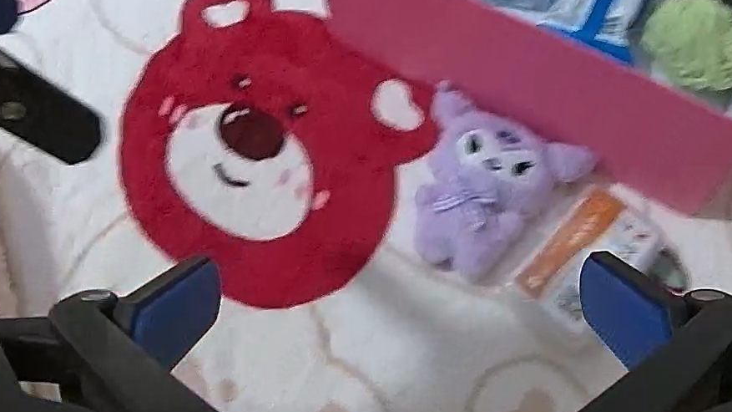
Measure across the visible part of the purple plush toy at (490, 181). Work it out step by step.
Physical span ≈ 9.6 cm
Edge pixels: (451, 265), (517, 124)
Span in pixels = √((517 - 451)² + (265 - 124)²) = 156 px
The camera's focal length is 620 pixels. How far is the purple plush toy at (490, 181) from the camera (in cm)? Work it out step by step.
Depth = focal length · physical span / span in pixels = 620 · 9.6 / 156 = 38.2 cm
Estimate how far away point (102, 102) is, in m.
0.437
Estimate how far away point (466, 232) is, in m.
0.342
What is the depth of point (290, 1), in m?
0.482
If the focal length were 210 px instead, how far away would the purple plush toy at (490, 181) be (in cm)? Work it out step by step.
Depth = focal length · physical span / span in pixels = 210 · 9.6 / 156 = 12.9 cm
